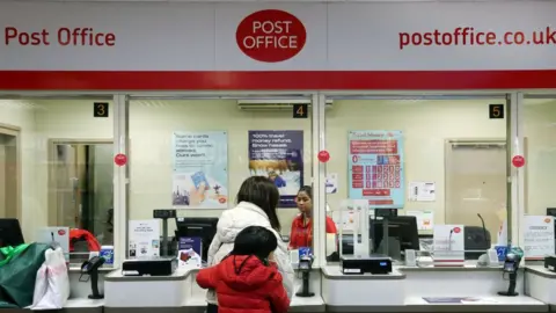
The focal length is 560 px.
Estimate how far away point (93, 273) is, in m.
4.129
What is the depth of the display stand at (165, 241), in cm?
439.1
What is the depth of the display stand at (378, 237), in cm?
441.4
